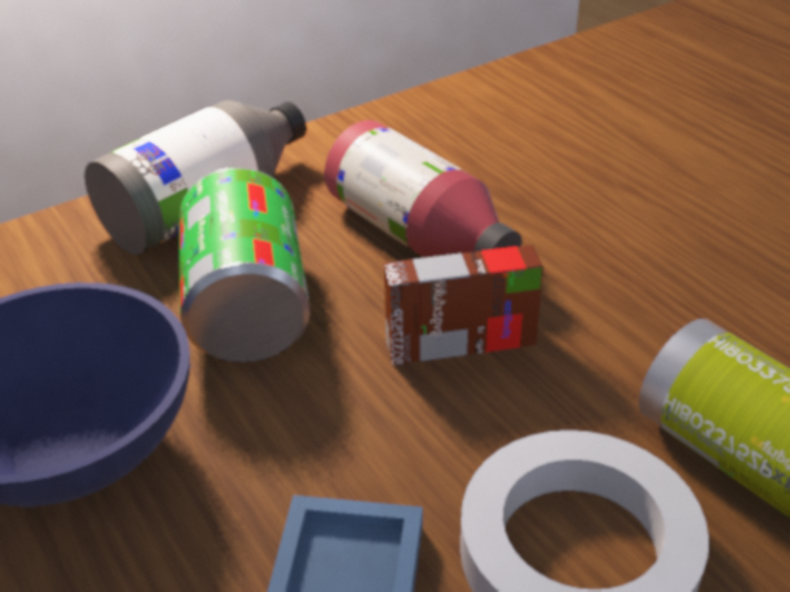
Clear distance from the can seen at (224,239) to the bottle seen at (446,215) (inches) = 1.8
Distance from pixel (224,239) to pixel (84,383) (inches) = 4.5
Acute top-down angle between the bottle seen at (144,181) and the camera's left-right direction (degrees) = 47
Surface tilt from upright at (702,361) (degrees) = 65
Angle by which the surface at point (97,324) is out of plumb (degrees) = 28
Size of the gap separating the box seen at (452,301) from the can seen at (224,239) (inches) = 1.8
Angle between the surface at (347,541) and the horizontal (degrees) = 0
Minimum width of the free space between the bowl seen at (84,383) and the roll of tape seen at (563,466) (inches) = 5.8
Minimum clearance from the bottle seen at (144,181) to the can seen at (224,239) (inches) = 0.6
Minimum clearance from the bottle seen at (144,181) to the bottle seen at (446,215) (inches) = 1.6
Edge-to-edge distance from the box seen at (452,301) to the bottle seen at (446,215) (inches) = 1.0
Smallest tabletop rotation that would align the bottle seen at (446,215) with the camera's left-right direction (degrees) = 50
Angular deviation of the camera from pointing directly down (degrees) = 51
